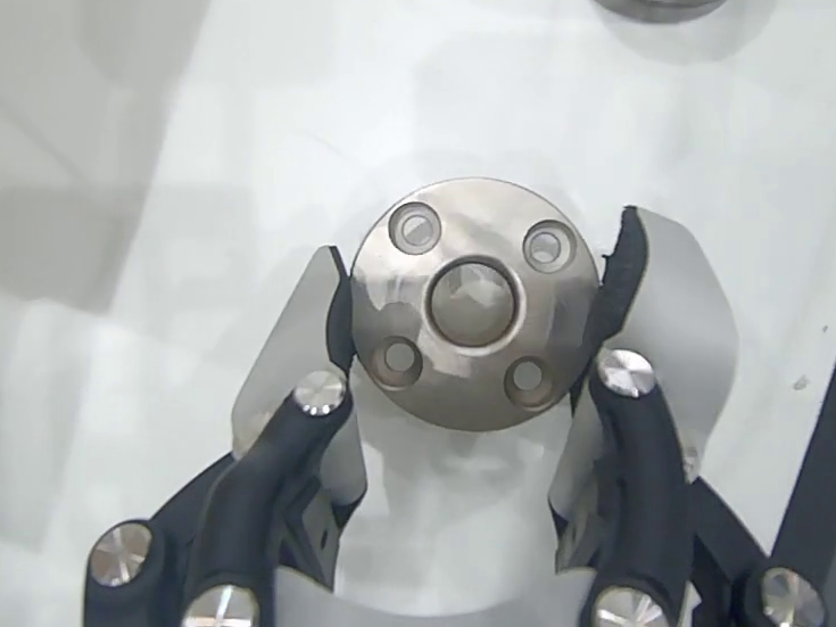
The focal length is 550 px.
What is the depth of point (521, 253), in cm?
11.4
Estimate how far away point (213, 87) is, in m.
0.150
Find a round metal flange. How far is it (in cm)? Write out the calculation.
Pixel: (476, 286)
Opposite edges: (451, 428), (490, 180)
Span in the image = sqrt((490 - 451)^2 + (428 - 180)^2) = 251 px
True span: about 5.3 cm
Depth = focal length * true span / span in the image = 550 * 5.3 / 251 = 11.6 cm
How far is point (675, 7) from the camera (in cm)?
13.5
